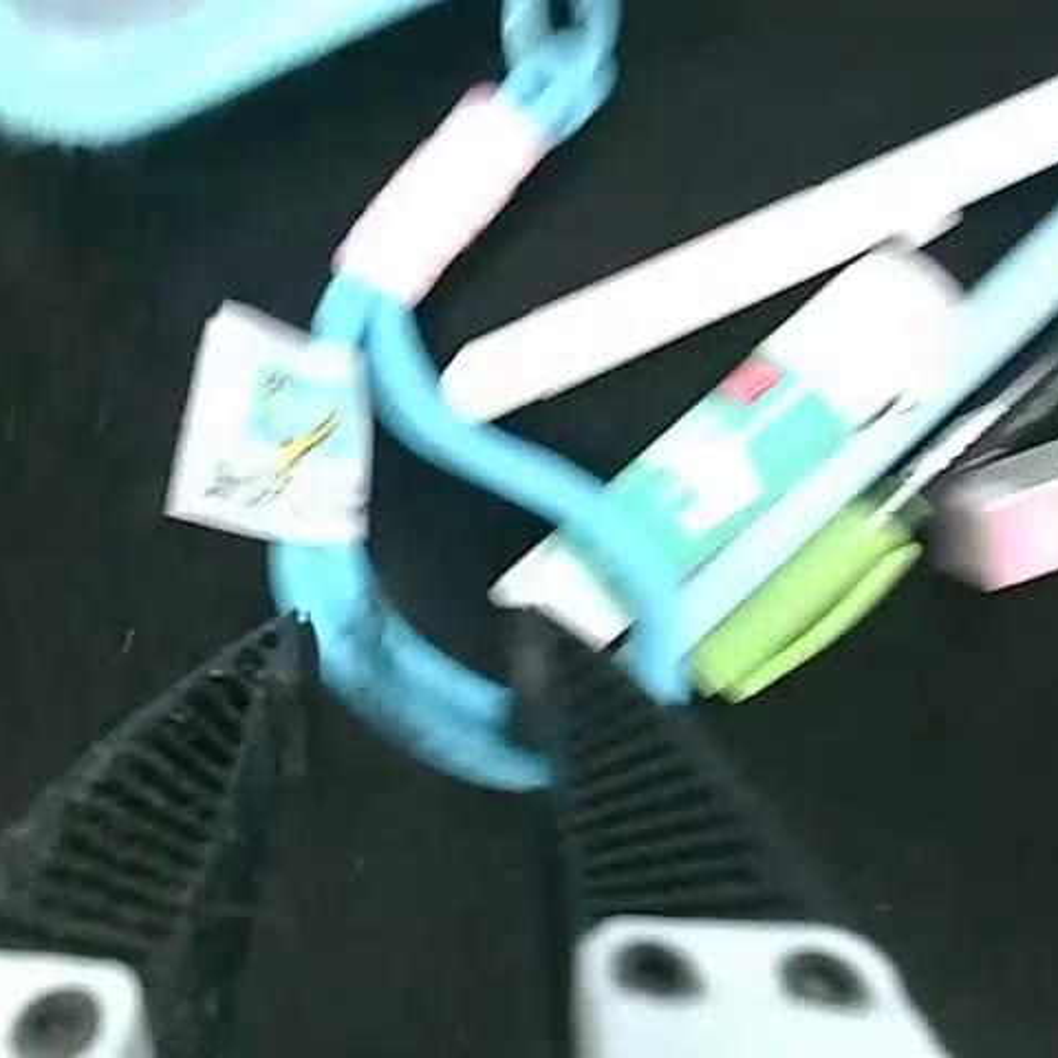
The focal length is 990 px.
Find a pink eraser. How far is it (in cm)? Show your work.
Position in the image: (1032, 505)
Opposite edges: (1016, 455), (1052, 571)
Apparent size = √((1052 - 1016)² + (571 - 455)²) = 121 px
Actual size ≈ 2.1 cm
Depth = focal length × actual size / apparent size = 990 × 2.1 / 121 = 17.2 cm
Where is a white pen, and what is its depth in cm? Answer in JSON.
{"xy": [770, 234], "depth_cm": 16.2}
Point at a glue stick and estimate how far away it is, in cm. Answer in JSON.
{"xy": [770, 428], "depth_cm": 16.0}
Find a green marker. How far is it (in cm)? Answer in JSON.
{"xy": [801, 607], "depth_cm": 16.8}
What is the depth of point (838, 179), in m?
0.163
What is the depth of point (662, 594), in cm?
15.9
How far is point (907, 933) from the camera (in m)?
0.196
